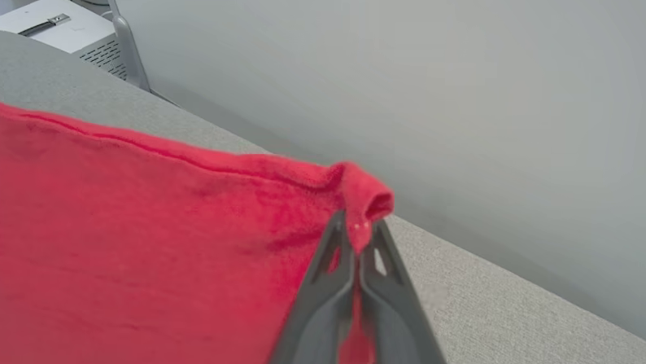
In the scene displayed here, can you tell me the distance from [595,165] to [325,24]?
364mm

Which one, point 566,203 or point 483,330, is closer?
point 483,330

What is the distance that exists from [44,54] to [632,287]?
33.28 inches

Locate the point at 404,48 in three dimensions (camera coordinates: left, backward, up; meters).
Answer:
(-0.097, -0.473, 0.159)

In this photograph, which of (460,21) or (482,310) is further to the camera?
(460,21)

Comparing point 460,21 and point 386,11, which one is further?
point 386,11

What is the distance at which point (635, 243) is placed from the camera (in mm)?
441

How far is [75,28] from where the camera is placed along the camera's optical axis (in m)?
0.95

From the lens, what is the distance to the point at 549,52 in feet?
1.24

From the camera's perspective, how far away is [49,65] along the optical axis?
541 mm

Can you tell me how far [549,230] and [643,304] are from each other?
15.0 cm

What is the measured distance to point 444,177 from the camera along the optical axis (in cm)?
55.9

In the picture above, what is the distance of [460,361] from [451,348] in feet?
0.04

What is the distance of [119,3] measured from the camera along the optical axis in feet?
2.65

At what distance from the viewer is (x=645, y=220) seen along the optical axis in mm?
419

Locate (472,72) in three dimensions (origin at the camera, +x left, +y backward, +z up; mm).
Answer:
(-166, -439, 121)

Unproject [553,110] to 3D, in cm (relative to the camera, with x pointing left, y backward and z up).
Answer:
(-24.3, -40.8, 7.5)

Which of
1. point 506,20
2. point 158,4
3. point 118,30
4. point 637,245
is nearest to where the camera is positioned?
point 506,20

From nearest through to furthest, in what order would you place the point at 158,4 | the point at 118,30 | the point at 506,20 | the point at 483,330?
the point at 483,330 → the point at 506,20 → the point at 158,4 → the point at 118,30

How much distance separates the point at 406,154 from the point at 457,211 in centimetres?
11.4

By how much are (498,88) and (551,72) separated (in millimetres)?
57

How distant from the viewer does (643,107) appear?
355mm

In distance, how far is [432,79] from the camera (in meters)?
0.47
